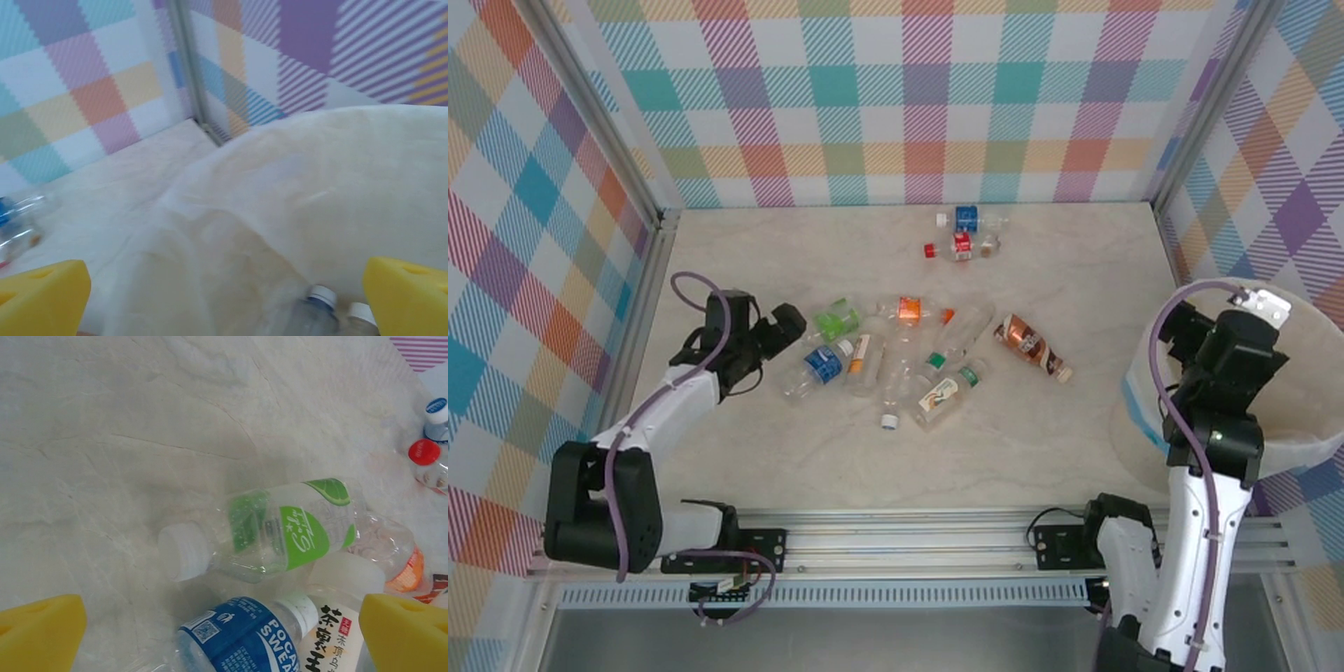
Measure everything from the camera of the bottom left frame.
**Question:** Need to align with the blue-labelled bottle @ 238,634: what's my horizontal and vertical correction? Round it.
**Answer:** 0.01 m to the right, then 0.06 m down.

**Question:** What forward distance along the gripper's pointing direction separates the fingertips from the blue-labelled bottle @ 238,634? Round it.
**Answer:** Approx. 0.04 m.

